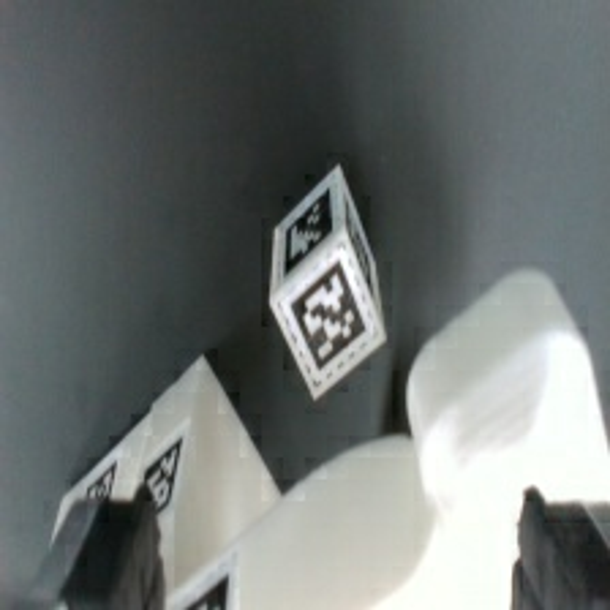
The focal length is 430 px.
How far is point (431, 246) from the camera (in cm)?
17.8
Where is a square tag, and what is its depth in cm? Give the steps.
Location: (328, 319)
Edges: (299, 328), (354, 304)
Span in pixels = sqrt((354 - 299)^2 + (328 - 304)^2) = 60 px
True span ≈ 2.0 cm
Depth = focal length * true span / span in pixels = 430 * 2.0 / 60 = 14.3 cm
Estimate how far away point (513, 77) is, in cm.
15.7
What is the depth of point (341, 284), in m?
0.15
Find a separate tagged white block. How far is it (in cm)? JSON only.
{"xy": [325, 300], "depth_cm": 14.9}
